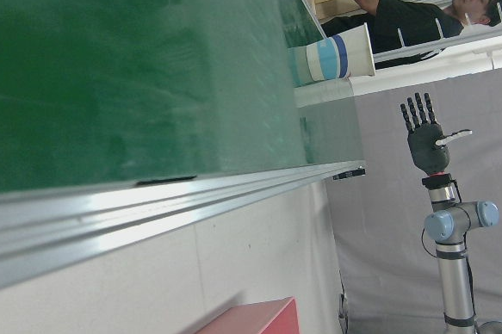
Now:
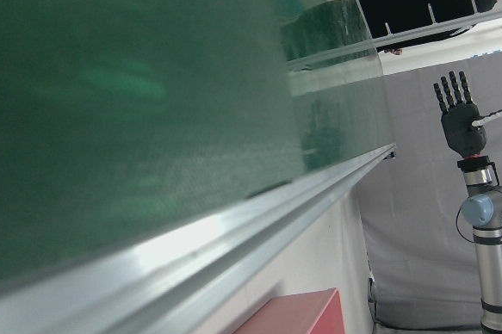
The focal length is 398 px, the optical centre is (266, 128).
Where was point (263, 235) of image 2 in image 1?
[155, 215]
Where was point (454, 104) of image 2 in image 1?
[419, 124]
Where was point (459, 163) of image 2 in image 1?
[423, 180]
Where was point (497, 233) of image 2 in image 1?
[457, 248]
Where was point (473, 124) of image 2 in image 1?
[436, 143]
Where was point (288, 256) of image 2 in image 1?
[251, 268]
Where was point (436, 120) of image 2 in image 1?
[404, 139]
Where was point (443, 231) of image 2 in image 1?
[412, 248]
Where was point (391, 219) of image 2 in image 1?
[362, 236]
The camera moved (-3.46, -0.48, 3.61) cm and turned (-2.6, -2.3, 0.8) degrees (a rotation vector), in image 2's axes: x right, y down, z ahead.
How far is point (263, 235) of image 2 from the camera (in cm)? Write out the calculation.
Same point in image 1: (155, 215)
Lens distortion: small
With the camera's turn undone = (155, 215) rotated by (2.6, 2.3, -0.8) degrees = (174, 197)
Disparity in x = 174 − 263 = -89 px
Pixels from centre = 174 − 266 = -92 px
Depth = (focal length × move right − pixels from centre × move ahead) ÷ disparity = (398 × (-3.46) − (-92) × 3.61) ÷ (-89) = (-1377.08 − (-332.12)) ÷ (-89) = -1044.96 ÷ (-89) = 11.7 cm
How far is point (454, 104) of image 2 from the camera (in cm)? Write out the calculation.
Same point in image 1: (419, 124)
Lens distortion: small
With the camera's turn undone = (419, 124) rotated by (2.6, 2.3, -0.8) degrees = (438, 103)
Disparity in x = 438 − 454 = -16 px
Pixels from centre = 438 − 266 = 172 px
Depth = (focal length × move right − pixels from centre × move ahead) ÷ disparity = (398 × (-3.46) − 172 × 3.61) ÷ (-16) = (-1377.08 − 620.92) ÷ (-16) = -1998 ÷ (-16) = 124.9 cm
